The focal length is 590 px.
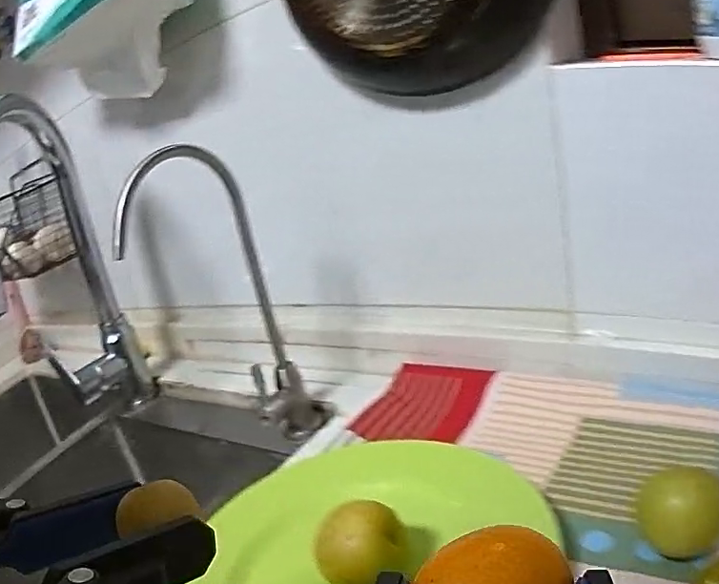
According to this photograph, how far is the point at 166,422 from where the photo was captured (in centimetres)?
60.9

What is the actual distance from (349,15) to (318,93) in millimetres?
102

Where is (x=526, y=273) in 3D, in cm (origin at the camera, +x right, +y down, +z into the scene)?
(12.8, -1.6, 44.3)

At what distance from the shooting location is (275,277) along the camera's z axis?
1.993 feet

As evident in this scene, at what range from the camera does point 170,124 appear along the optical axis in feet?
2.03

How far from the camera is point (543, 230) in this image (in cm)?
42.2

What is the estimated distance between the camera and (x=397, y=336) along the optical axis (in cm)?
52.2

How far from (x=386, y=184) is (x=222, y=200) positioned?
207mm

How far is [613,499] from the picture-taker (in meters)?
0.31

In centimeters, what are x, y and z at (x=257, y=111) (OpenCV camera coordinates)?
(-10.1, -17.3, 53.9)

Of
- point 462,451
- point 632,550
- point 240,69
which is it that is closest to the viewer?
point 632,550

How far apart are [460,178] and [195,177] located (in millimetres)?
313

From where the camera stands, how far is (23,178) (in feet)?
2.92

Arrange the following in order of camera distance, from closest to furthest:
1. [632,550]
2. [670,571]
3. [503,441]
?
[670,571]
[632,550]
[503,441]

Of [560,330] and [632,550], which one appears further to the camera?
[560,330]

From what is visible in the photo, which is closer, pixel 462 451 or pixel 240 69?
pixel 462 451

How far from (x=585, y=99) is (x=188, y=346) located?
1.779ft

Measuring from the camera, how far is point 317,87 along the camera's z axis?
493 mm

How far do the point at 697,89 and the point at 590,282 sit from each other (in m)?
0.17

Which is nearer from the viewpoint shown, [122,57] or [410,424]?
[410,424]

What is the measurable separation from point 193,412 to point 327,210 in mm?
258

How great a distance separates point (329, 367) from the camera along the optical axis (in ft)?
1.89

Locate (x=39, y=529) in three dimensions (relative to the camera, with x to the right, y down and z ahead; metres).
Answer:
(-0.102, 0.064, 0.152)
